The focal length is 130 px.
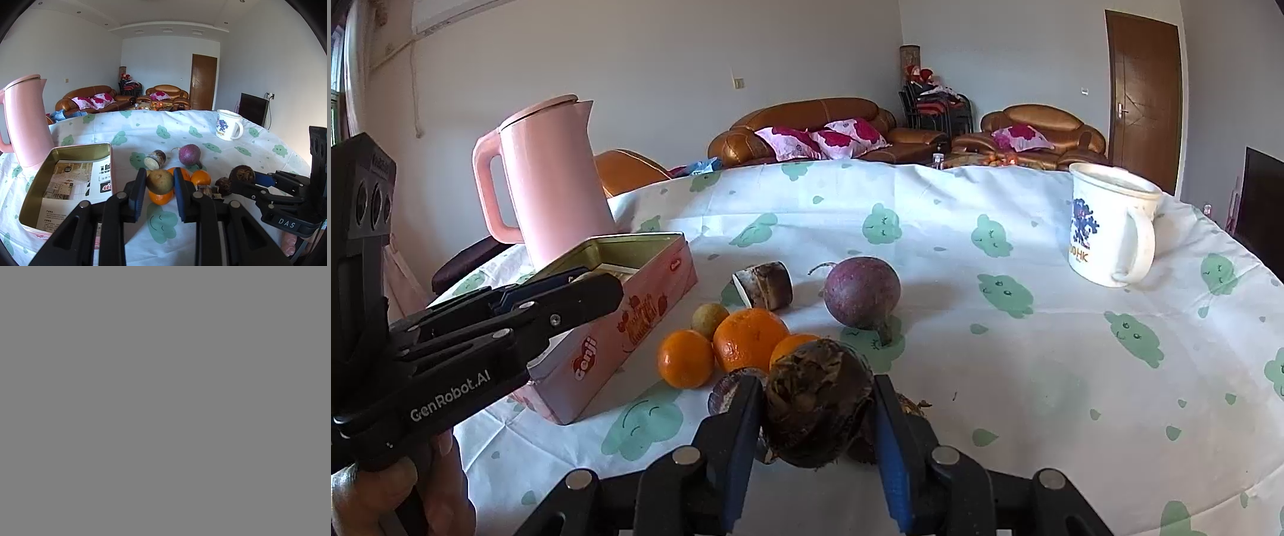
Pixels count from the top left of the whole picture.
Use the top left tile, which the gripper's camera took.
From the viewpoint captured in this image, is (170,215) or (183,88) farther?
(183,88)

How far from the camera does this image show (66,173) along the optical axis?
205mm

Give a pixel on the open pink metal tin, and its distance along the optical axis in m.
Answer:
(67,179), 0.192 m

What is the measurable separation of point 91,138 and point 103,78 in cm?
373.6

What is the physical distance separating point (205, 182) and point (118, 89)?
15.045ft

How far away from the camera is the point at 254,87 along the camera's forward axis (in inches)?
65.30

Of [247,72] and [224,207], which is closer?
[224,207]

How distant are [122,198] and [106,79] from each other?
414.7cm

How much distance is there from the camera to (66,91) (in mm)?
2041

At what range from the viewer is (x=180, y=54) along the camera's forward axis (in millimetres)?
3524

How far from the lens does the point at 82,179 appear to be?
20.4 cm

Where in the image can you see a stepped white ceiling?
(169, 22)

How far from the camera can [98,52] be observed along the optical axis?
2.62 m

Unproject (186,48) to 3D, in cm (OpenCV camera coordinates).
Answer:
(91.4, -316.8, 338.9)

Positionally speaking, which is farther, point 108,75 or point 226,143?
point 108,75

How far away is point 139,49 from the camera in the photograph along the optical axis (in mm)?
3611

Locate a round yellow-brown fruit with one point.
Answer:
(160, 181)

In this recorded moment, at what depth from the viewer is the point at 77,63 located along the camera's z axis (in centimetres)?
209.9

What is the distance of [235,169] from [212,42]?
4.88m

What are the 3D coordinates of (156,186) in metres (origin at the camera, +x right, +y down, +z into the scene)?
(-0.003, 0.042, 0.107)
